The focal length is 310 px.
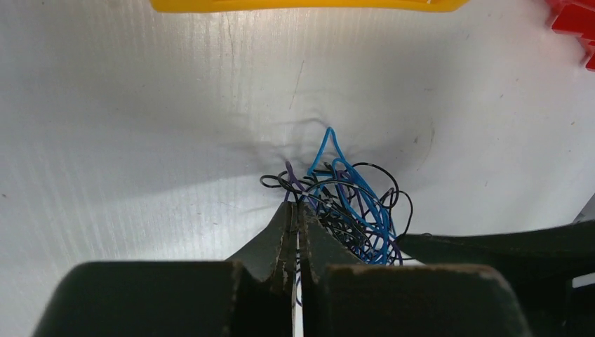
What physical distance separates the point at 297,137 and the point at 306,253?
0.280ft

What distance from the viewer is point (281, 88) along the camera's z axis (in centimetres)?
14.0

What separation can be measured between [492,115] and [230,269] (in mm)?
263

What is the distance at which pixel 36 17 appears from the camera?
9.1 cm

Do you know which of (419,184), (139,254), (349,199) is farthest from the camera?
(419,184)

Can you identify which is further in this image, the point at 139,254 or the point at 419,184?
the point at 419,184

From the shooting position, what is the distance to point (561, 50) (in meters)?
0.235

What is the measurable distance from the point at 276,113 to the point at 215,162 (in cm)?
3.7

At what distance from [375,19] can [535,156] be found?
0.922ft

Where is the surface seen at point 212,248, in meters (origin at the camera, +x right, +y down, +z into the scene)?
(-0.050, 0.043, 0.172)

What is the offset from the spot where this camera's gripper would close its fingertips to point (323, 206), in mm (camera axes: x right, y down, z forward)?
(15, 2, 31)

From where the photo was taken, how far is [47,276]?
5.29 inches

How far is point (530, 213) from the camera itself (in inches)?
16.15

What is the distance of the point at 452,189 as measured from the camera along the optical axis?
269mm

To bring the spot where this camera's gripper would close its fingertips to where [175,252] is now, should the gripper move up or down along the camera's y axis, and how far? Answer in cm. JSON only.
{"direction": "down", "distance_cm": 2.4}

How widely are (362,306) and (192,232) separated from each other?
14.4 cm

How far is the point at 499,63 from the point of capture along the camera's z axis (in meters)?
0.207

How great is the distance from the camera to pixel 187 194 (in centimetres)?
14.6

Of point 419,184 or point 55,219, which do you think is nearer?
point 55,219

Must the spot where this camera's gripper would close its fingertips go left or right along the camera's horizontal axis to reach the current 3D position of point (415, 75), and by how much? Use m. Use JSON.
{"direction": "right", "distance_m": 0.068}

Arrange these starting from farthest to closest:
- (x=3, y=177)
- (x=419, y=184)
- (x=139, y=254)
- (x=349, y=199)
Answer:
(x=419, y=184) → (x=349, y=199) → (x=139, y=254) → (x=3, y=177)

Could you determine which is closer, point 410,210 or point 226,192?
point 226,192

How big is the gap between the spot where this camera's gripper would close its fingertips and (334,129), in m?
0.050

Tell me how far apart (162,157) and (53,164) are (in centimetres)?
3.8

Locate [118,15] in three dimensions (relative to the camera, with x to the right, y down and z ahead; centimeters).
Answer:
(-6.0, -5.2, 9.9)

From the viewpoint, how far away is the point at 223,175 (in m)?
0.150

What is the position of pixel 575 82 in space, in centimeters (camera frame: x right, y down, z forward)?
(24.9, -8.1, 27.3)
